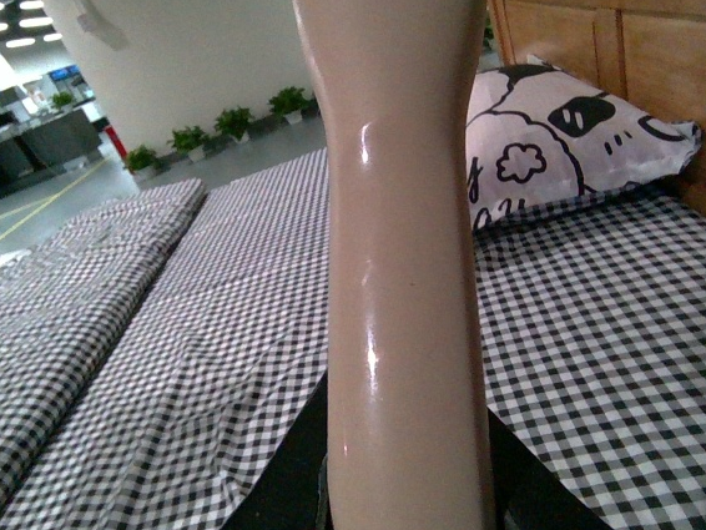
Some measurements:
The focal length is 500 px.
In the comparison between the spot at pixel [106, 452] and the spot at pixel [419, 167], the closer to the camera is the spot at pixel [419, 167].
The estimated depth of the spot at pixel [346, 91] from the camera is eighty-eight millimetres.
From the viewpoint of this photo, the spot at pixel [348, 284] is seventy-seven millimetres away.
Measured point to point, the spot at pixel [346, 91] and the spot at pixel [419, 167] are twenty-one millimetres apart.
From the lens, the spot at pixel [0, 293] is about one thousand two hundred seventeen millimetres away.
